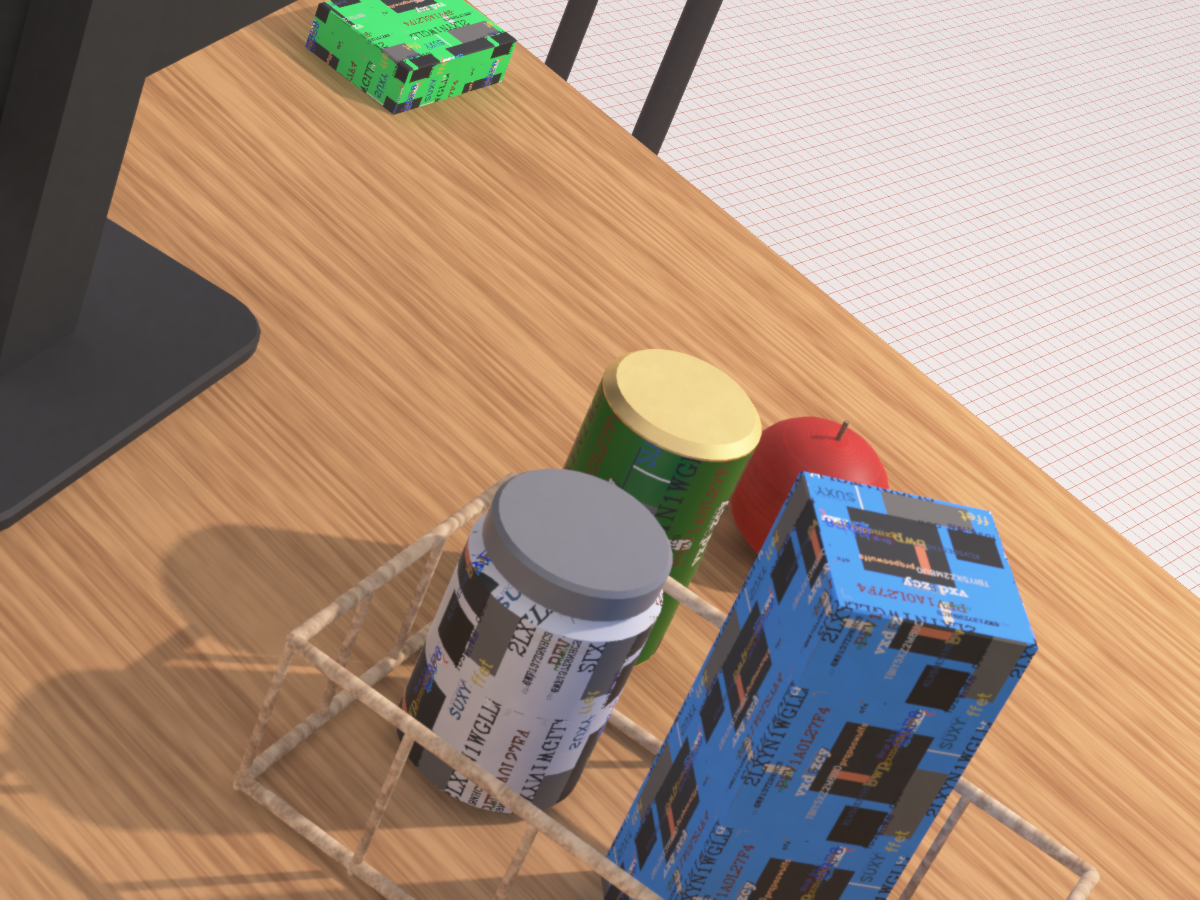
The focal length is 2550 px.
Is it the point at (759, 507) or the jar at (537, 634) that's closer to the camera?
That's the jar at (537, 634).

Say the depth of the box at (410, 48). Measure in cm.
Somewhere near 133.2 cm.

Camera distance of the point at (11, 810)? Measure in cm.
Its depth is about 87.7 cm.

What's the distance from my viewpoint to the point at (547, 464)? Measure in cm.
I'd say 113.9 cm.

